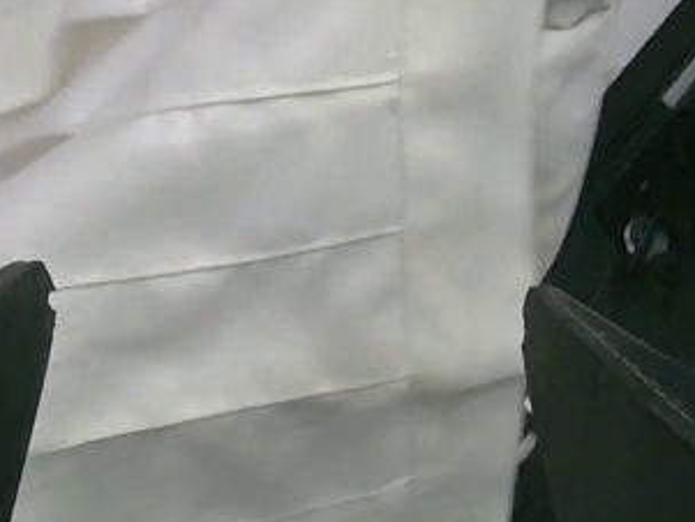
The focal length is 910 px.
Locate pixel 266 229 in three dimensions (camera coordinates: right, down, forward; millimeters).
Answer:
(-18, -7, 200)

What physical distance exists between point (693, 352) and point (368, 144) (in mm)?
431

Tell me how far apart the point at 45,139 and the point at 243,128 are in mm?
53

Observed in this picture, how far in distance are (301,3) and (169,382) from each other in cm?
9.1

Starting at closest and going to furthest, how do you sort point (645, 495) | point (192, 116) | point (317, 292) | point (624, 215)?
point (645, 495), point (192, 116), point (317, 292), point (624, 215)

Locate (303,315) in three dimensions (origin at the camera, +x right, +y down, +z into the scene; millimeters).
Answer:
(-10, 12, 211)

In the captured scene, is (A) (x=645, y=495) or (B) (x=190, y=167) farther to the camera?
(B) (x=190, y=167)

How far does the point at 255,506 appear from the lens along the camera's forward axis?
0.772ft

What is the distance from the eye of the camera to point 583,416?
0.385 feet

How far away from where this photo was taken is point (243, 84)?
0.187m

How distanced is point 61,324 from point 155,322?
2.1 centimetres

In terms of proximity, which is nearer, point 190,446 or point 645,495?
point 645,495

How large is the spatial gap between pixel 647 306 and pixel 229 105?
1.422 feet

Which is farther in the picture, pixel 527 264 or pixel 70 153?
pixel 527 264

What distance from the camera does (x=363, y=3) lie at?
0.602ft

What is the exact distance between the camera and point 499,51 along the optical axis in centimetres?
19.5

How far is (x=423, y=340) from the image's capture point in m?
0.217

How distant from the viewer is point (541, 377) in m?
0.138

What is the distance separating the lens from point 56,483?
0.212 meters

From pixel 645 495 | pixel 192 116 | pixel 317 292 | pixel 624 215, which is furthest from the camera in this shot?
pixel 624 215

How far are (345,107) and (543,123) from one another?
5.1 cm

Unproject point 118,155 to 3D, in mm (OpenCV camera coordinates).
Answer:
(-49, -22, 190)

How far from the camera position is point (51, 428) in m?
0.204
